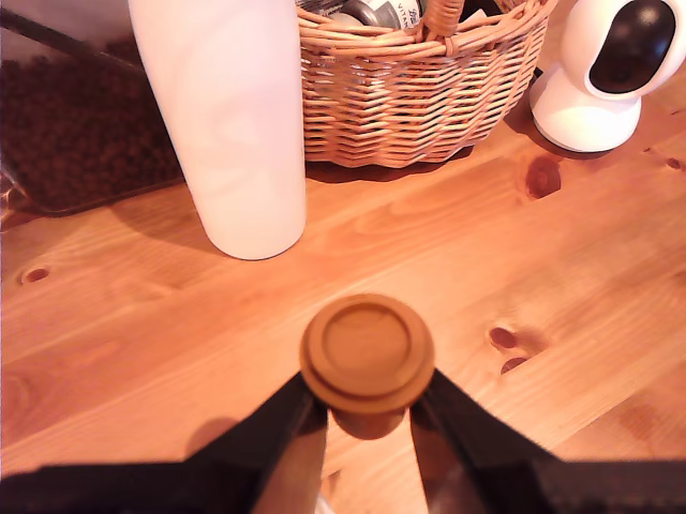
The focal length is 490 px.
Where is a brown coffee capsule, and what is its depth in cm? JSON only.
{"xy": [368, 345], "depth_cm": 9.6}
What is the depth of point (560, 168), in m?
0.36
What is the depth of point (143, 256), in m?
0.30
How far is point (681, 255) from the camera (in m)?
0.33
